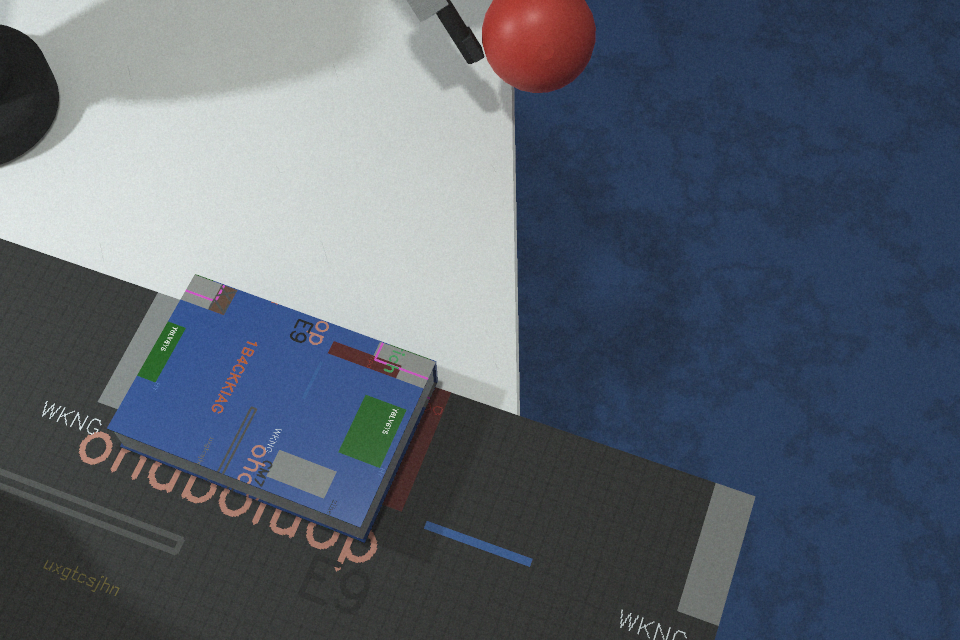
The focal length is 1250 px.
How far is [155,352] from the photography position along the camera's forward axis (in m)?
0.81

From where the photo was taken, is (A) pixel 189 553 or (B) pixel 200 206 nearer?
(A) pixel 189 553

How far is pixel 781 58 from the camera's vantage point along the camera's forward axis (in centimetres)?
193.6

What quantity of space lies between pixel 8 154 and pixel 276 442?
0.32 m

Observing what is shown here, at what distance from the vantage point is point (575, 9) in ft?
2.70

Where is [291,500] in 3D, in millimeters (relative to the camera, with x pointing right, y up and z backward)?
(-115, -110, -760)

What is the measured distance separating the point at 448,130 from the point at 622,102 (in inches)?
40.20

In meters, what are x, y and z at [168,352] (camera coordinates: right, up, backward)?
(-0.201, -0.021, -0.806)

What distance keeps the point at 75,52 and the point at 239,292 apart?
0.28 meters

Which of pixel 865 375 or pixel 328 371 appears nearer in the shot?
pixel 328 371

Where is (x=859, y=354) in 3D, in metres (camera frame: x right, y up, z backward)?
(0.519, -0.047, -1.707)

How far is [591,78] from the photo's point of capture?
1920 millimetres

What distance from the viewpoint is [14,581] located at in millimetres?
771

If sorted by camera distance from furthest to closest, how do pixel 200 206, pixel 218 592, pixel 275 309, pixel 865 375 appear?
pixel 865 375, pixel 200 206, pixel 275 309, pixel 218 592

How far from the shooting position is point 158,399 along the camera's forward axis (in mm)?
791

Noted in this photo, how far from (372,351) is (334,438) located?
0.06 metres

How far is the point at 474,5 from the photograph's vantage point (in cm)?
97.8

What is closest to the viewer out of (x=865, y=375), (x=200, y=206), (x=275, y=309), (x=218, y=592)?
(x=218, y=592)

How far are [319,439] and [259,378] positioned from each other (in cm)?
5.8

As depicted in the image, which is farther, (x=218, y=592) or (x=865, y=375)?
(x=865, y=375)

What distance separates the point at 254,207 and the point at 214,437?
19.3 centimetres

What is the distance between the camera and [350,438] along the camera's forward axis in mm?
778

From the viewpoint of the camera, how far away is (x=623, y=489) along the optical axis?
0.80 metres
